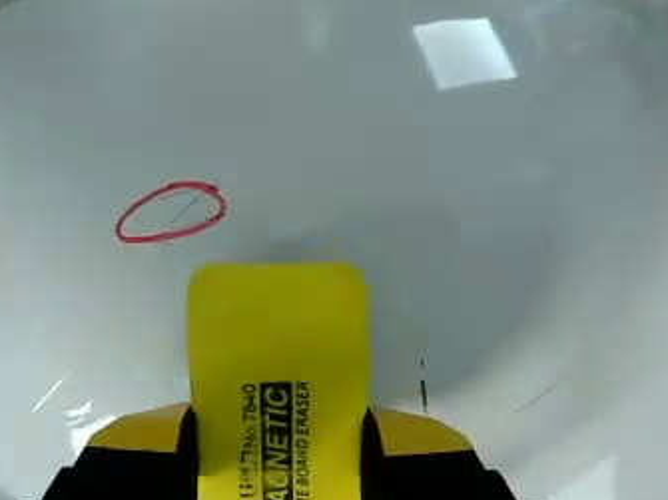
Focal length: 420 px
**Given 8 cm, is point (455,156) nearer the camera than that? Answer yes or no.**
No.

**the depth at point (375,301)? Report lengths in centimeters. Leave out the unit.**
14.2

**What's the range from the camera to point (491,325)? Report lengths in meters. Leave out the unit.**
0.144

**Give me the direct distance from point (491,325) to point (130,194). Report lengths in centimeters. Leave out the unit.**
13.9

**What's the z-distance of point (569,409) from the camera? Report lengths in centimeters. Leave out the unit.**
14.3

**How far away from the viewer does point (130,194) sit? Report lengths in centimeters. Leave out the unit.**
13.8

